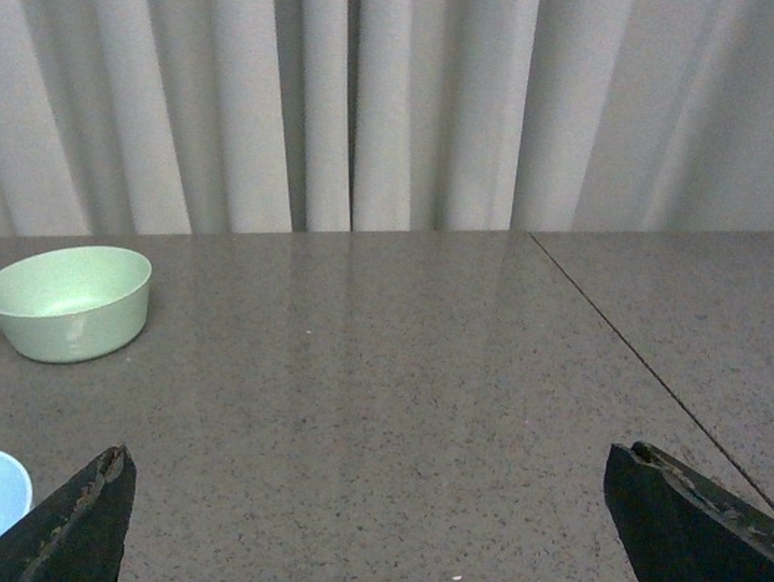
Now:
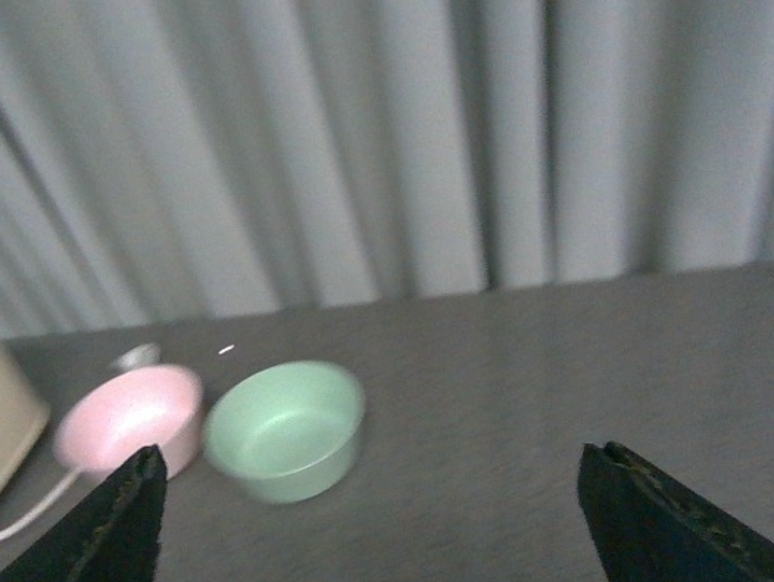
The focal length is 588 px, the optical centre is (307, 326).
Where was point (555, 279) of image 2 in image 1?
[356, 228]
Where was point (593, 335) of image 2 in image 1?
[381, 263]
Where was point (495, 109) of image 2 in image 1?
[310, 53]
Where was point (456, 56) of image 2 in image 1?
out of view
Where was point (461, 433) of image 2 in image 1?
[250, 319]
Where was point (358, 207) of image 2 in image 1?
[180, 134]
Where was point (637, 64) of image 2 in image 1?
[427, 34]
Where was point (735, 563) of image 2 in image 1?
on the gripper
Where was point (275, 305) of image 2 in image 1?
[87, 229]
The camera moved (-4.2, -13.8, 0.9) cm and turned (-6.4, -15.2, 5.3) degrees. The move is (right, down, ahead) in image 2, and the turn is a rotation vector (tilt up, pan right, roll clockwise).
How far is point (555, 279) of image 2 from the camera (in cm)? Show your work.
Same point in image 1: (356, 228)
Lens distortion: small
With the camera's turn undone = (356, 228) rotated by (6.4, 15.2, -5.3) degrees = (511, 139)
Shift in y = 139 − 279 = -140 px
Pixels from centre = 139 − 326 = -187 px
Depth = (focal length × move down − pixels from centre × move ahead) ÷ shift = (588 × (-13.8) − (-187) × 0.9) ÷ (-140) = (-8114.4 − (-168.3)) ÷ (-140) = -7946.1 ÷ (-140) = 56.8 cm
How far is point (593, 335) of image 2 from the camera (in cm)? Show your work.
Same point in image 1: (381, 263)
Lens distortion: small
With the camera's turn undone = (381, 263) rotated by (6.4, 15.2, -5.3) degrees = (542, 173)
Shift in y = 173 − 335 = -162 px
Pixels from centre = 173 − 326 = -153 px
Depth = (focal length × move down − pixels from centre × move ahead) ÷ shift = (588 × (-13.8) − (-153) × 0.9) ÷ (-162) = (-8114.4 − (-137.7)) ÷ (-162) = -7976.7 ÷ (-162) = 49.2 cm
